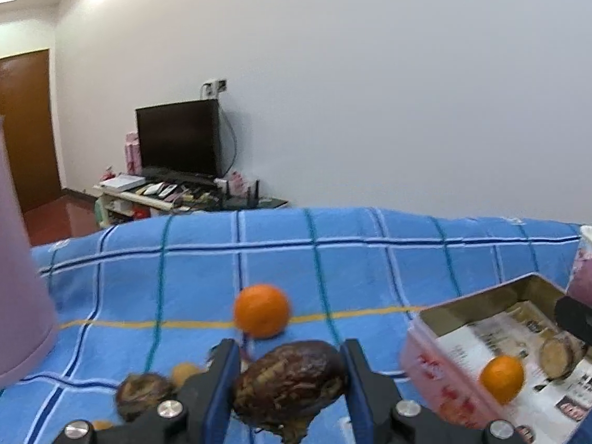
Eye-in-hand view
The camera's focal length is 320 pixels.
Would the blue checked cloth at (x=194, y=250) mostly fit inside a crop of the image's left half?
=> yes
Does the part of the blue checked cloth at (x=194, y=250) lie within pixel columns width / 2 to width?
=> no
